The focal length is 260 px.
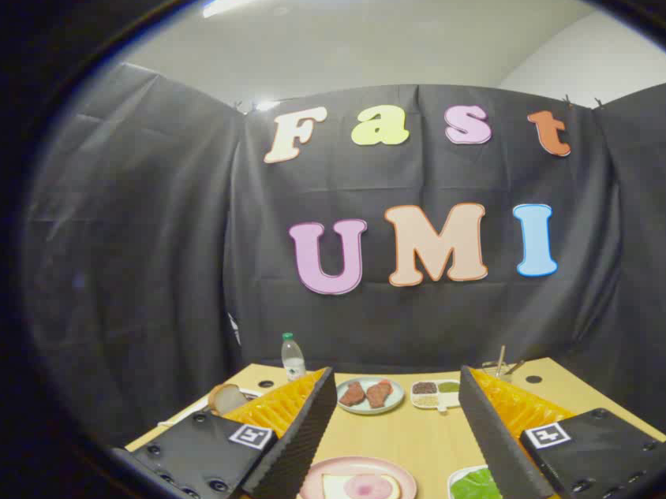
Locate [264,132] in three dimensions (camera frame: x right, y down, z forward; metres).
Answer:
(-0.387, -0.671, 1.160)

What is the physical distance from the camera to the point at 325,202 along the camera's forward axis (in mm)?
1011

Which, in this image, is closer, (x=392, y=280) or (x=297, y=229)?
(x=392, y=280)

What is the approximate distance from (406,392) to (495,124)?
1279 millimetres

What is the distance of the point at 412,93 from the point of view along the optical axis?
970 mm

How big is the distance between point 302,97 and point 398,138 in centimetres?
61.9

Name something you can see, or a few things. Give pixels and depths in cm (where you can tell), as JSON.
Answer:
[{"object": "bright green leafy greens", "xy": [477, 489]}, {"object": "round pink plate", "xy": [358, 489]}, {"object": "clear plastic bottle", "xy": [293, 357]}, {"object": "light wooden table", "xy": [409, 443], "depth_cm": 39.6}, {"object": "pale blue-grey plate", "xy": [370, 394], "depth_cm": 62.8}]

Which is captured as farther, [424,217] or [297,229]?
[297,229]

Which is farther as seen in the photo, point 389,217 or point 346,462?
point 389,217

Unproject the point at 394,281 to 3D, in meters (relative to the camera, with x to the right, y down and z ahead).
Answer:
(0.220, 0.133, 0.901)

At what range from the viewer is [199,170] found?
1066 millimetres

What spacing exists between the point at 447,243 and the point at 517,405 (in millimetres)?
864

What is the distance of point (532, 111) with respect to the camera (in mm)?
807

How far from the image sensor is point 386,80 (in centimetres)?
129.2

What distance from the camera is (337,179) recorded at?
39.74 inches

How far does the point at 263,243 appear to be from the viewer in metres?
1.069

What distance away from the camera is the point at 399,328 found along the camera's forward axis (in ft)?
2.891

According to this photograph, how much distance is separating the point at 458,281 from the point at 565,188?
68.5cm
